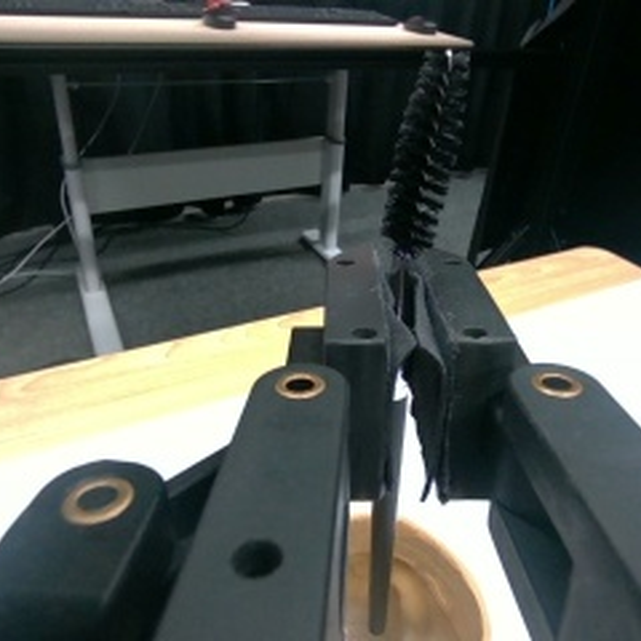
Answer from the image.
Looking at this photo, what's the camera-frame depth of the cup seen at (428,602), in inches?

7.4 in

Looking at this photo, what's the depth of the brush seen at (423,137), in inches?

4.3 in

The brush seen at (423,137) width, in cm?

1.1 cm

